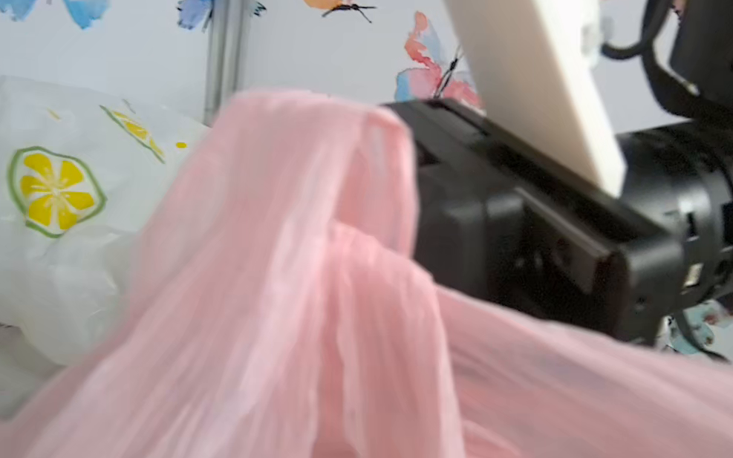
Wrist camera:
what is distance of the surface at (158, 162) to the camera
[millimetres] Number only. 488
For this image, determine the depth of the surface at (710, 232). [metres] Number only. 0.11
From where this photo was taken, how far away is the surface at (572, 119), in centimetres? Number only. 9
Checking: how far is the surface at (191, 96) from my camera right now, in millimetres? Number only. 763
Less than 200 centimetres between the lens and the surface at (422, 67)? Yes
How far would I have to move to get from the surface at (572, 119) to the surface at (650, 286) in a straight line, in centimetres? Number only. 3
